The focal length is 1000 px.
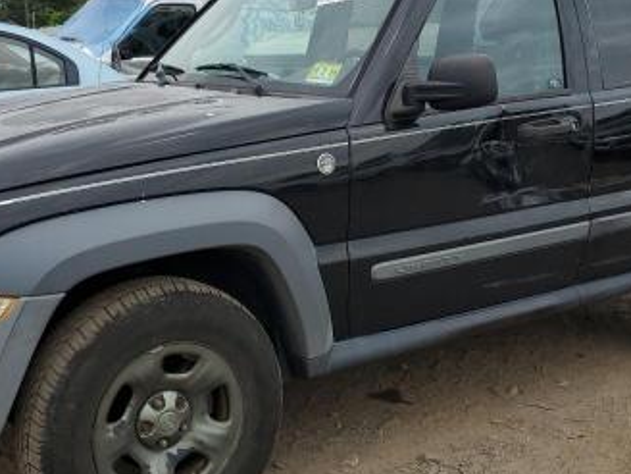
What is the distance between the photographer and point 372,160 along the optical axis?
324 cm

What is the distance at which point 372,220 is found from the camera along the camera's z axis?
3281mm

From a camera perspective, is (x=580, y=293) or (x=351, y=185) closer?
(x=351, y=185)

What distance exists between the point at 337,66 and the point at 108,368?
4.32 feet

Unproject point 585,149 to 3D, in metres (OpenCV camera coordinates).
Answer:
(1.03, -0.34, 3.80)

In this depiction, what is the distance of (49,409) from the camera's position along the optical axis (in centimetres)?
270

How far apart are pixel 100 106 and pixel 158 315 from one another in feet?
3.12

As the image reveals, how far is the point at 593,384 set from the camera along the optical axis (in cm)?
434

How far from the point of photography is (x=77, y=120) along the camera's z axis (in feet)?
10.5

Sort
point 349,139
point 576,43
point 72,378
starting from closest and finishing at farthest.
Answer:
point 72,378 → point 349,139 → point 576,43

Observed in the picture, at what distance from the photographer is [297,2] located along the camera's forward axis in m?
3.87

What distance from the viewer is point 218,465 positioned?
304 cm

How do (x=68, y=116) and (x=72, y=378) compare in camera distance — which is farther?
(x=68, y=116)

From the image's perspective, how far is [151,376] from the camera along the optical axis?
287 centimetres

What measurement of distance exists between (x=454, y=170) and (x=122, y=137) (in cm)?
117

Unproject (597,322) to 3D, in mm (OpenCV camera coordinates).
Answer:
(1455, 441, 5158)

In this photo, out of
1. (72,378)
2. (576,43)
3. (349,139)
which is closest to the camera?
(72,378)

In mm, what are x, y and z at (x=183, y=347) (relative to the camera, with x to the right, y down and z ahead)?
(-380, 319, 2889)

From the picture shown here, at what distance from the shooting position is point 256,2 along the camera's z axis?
4.10 m

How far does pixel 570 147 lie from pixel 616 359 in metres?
1.33

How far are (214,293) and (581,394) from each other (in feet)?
6.46

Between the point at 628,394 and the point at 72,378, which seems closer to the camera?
the point at 72,378

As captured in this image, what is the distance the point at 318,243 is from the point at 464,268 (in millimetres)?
622
